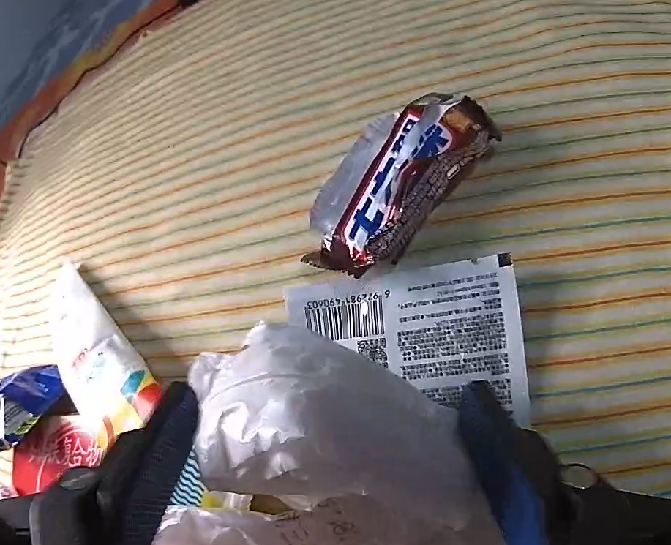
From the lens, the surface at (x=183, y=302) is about 0.194 metres away.
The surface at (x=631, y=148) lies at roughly 0.135 metres from the camera.
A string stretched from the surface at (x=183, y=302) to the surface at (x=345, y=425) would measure 0.129 metres.
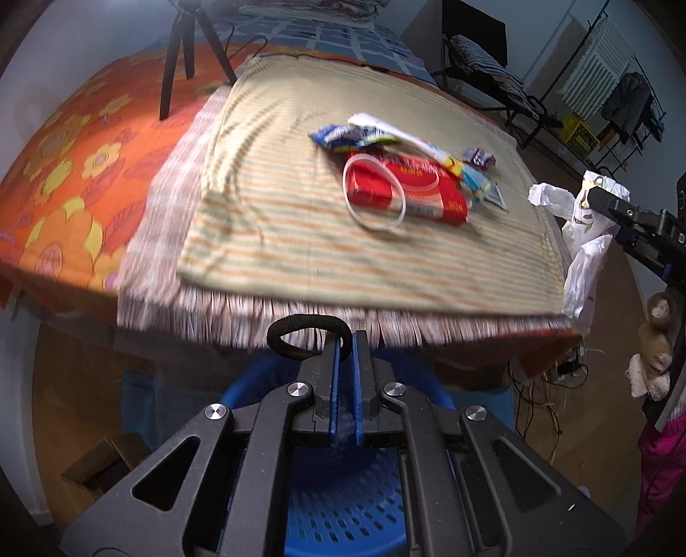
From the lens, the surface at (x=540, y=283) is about 0.297 metres away.
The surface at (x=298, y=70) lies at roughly 0.362 metres from the camera.
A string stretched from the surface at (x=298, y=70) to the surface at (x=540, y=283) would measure 0.518 metres.
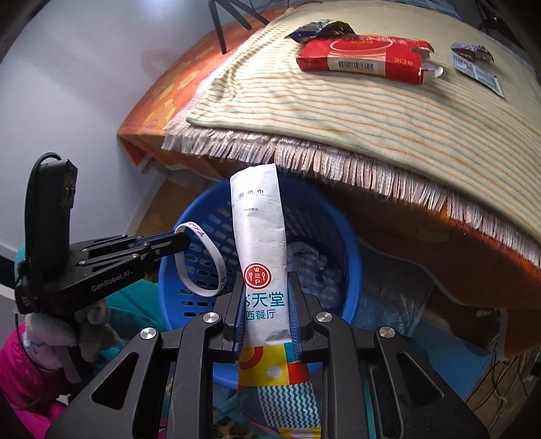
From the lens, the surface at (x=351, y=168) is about 0.139 metres away.
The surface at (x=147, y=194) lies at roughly 0.779 metres from the camera.
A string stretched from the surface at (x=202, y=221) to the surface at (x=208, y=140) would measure 0.120 metres.
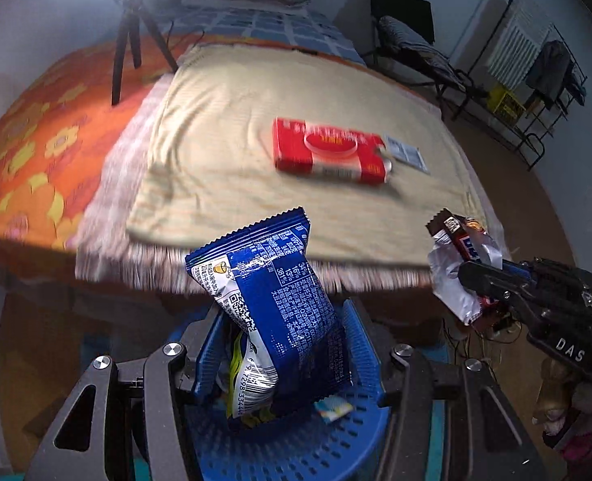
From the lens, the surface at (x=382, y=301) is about 0.289 metres away.
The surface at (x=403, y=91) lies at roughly 0.524 metres from the camera.
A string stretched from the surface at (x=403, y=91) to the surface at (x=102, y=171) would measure 0.666 metres.
